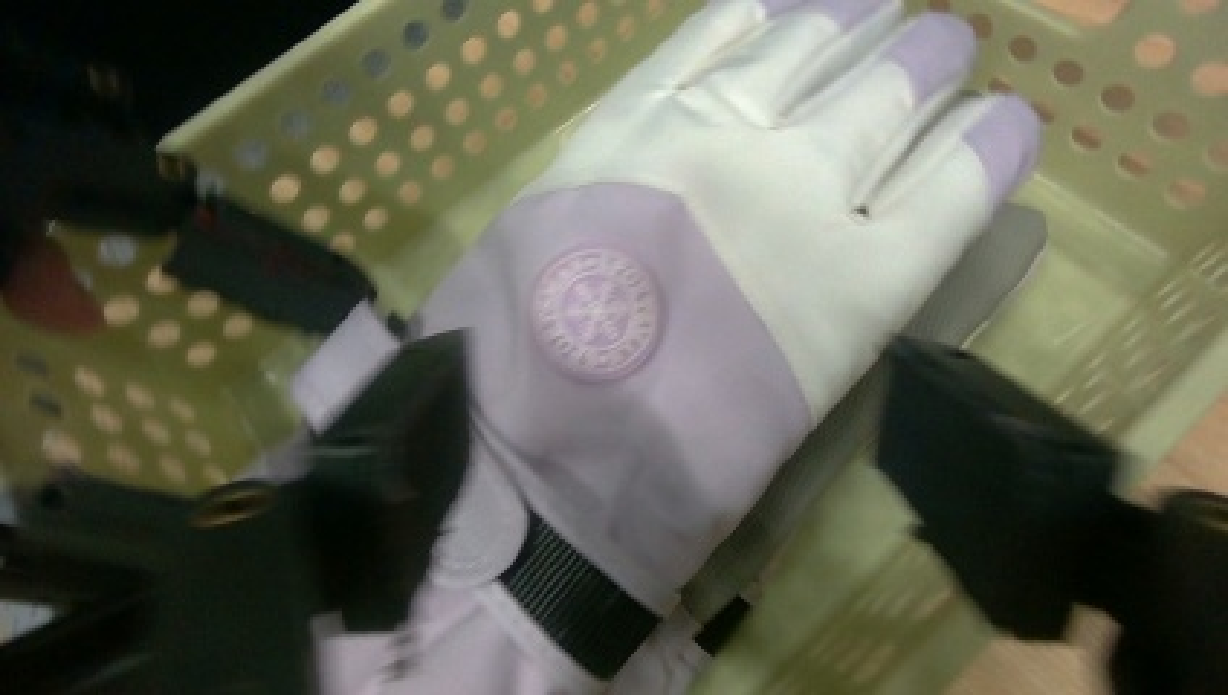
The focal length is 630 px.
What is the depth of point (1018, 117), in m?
0.15
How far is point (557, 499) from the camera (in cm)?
12.5
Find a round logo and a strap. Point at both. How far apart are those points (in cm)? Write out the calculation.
Round logo: pixel (595, 293), depth ≈ 13.7 cm
Strap: pixel (595, 621), depth ≈ 11.7 cm
Gap in the image plane ≈ 6.3 cm
Depth gap = 13.7 - 11.7 = 2.0 cm
Distance = √(gap in the image plane² + depth gap²) = √(6.3² + 2.0²) = 6.6 cm
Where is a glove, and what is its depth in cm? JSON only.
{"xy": [696, 276], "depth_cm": 14.2}
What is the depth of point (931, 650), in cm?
9.6
